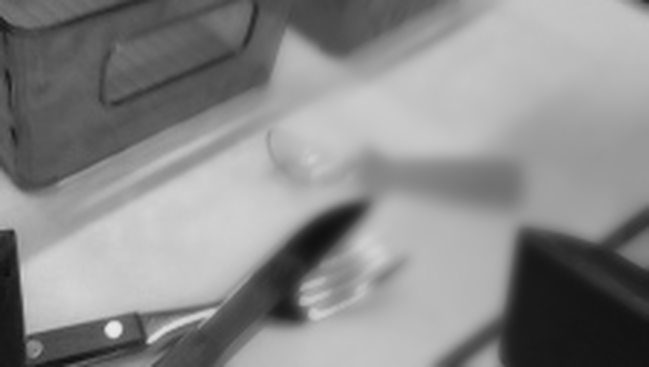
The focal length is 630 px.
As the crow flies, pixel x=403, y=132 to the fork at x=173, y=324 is 17.2cm.
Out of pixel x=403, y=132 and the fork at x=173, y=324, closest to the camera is the fork at x=173, y=324.
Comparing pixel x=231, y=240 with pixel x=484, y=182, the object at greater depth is pixel x=484, y=182.
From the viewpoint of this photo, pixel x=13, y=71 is 19.9cm away.
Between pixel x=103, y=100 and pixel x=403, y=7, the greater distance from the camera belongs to pixel x=403, y=7.
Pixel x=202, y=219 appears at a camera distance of 25.6cm.
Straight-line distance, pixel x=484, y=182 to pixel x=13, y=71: 21.1cm.
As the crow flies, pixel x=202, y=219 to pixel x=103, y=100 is 6.2cm.
